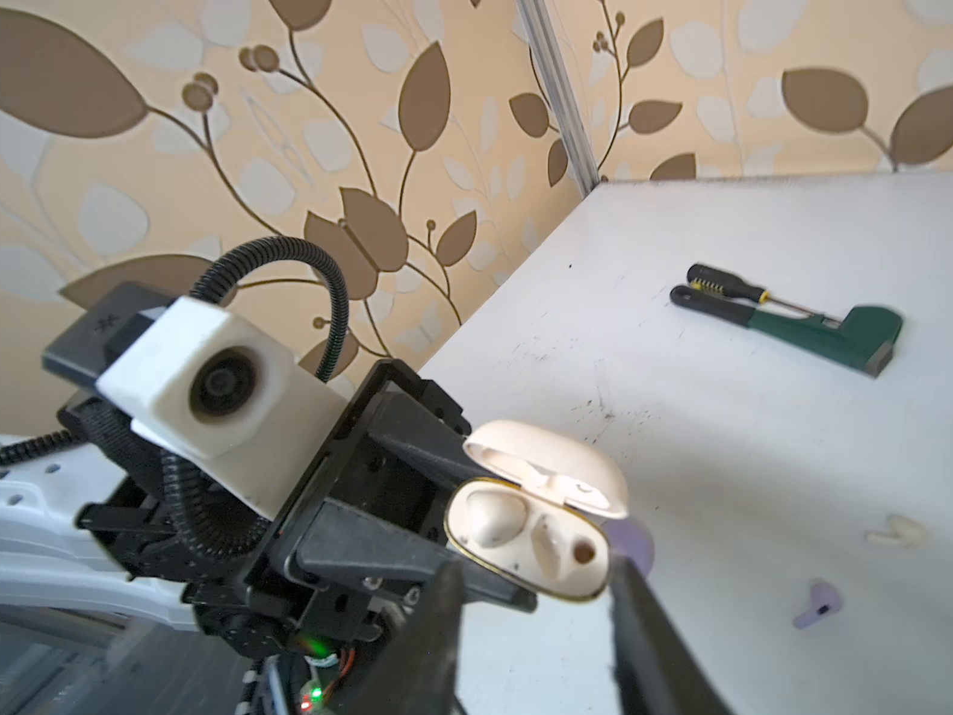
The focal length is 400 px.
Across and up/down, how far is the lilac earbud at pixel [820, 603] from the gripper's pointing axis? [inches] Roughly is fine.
Aligning the claw with the lilac earbud at pixel [820, 603] in gripper coordinates takes 7 inches right and 7 inches down.

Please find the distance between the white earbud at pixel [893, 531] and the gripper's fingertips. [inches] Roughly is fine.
About 12 inches straight-line.

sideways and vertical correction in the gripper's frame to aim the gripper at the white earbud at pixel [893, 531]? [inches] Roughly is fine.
The alignment correction needed for the white earbud at pixel [893, 531] in the gripper's own frame is 10 inches right and 5 inches down.

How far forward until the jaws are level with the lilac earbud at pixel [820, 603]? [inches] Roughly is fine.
That'd be 4 inches.

